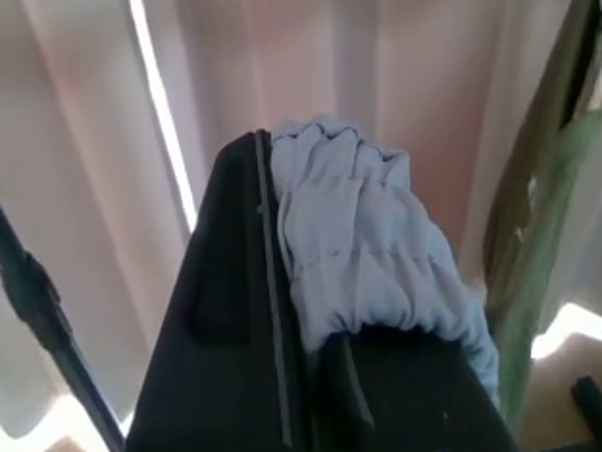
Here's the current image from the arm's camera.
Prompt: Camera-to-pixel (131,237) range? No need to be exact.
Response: Depth: 0.86 meters.

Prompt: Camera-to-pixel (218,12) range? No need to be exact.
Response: Depth: 0.62 meters.

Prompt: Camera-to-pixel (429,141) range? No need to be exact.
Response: Depth: 0.85 meters.

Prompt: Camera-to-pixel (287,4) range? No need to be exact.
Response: Depth: 0.63 meters.

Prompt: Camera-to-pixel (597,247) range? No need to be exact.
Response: Depth: 1.12 meters.

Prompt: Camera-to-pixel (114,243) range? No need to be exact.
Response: Depth: 0.88 meters.

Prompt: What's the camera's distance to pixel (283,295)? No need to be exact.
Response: Somewhere near 0.09 meters.

